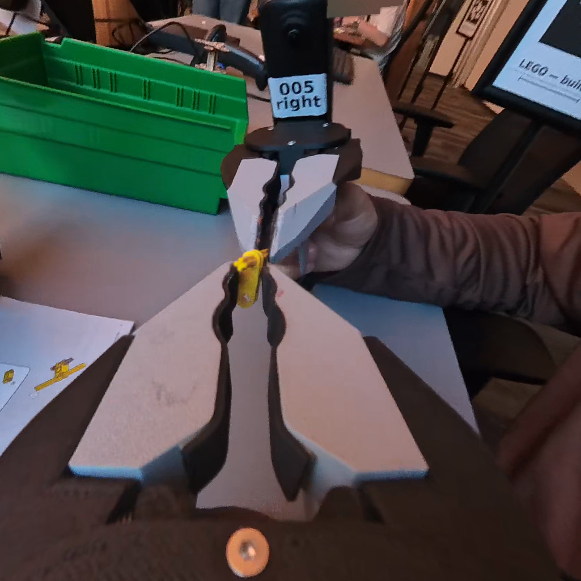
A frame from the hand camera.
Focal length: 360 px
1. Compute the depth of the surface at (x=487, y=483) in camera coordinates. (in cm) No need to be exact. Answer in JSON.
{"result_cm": 7}
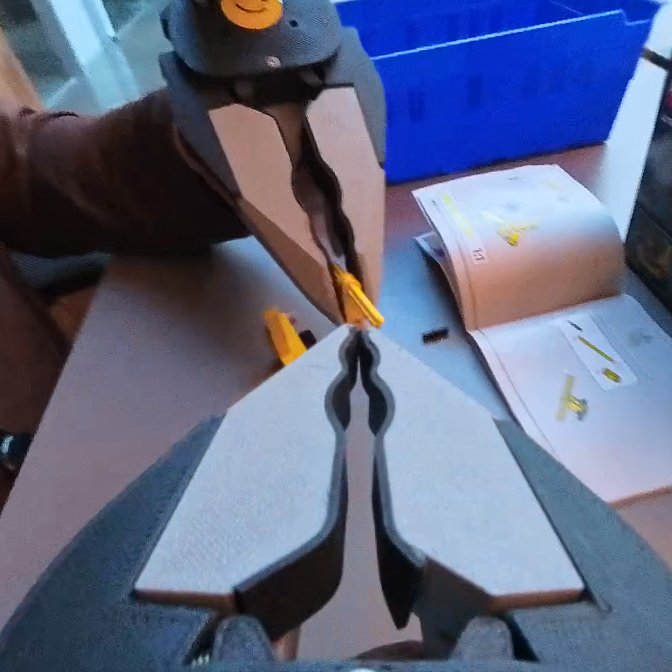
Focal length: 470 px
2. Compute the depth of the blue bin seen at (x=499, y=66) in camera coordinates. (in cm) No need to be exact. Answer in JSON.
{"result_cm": 37}
